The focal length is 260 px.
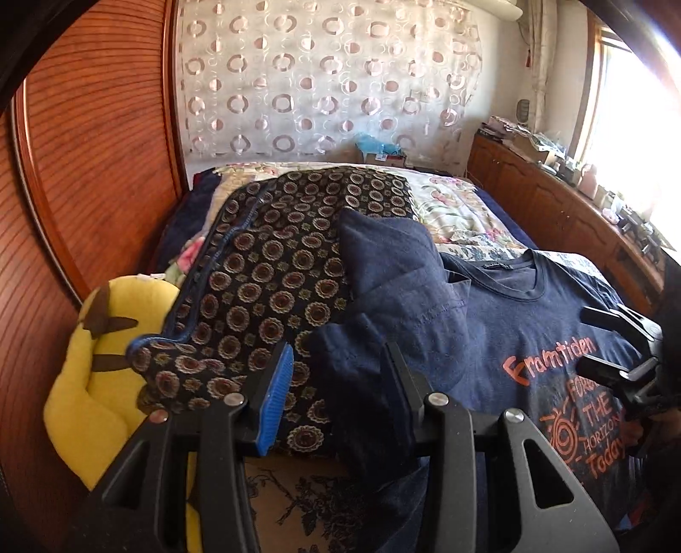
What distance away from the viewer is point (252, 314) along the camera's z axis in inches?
6.03

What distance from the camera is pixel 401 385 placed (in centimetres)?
8.2

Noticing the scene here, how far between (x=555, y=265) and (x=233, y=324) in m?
0.46

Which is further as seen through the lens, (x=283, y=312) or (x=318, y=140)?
(x=318, y=140)

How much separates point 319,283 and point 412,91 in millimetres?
2003

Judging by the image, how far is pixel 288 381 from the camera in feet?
0.33

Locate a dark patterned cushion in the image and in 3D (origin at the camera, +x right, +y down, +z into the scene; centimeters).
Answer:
(273, 272), at (-4.4, -0.6, 17.1)

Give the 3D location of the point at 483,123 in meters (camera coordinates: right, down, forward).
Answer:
(1.212, -1.335, 1.652)

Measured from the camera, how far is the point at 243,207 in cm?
25.0

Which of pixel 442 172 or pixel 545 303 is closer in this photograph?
pixel 545 303

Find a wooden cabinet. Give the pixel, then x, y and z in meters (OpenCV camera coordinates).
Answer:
[553,204], at (1.303, -0.471, 1.135)

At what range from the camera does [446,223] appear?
93.1 cm

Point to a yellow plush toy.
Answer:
[107, 383]

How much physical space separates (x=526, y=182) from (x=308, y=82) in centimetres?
162.4

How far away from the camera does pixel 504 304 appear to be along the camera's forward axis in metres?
0.27

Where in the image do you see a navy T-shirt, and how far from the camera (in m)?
(511, 323), 0.244 m

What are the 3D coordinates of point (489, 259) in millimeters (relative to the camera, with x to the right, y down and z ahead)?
(219, -33, 337)

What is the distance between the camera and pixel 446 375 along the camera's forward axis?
125 millimetres

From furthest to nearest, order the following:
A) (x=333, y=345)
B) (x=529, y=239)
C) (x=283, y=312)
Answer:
(x=529, y=239) → (x=283, y=312) → (x=333, y=345)

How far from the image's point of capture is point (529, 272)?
12.32 inches

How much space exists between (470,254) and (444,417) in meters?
0.33
